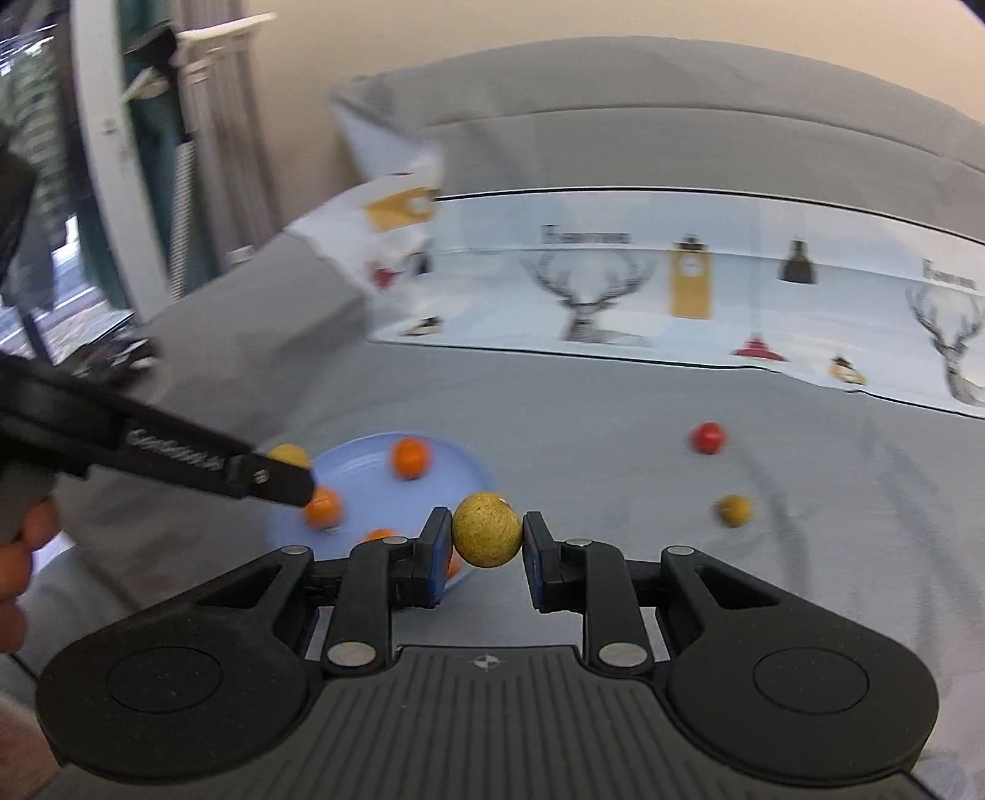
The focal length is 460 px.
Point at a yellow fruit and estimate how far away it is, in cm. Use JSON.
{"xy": [487, 534], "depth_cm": 13.0}
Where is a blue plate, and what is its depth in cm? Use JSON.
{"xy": [377, 498], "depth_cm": 40.9}
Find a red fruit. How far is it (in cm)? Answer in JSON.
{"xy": [706, 437], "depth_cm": 41.2}
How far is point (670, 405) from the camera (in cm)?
48.0
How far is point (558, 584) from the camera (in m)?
0.095
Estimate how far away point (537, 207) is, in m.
0.638
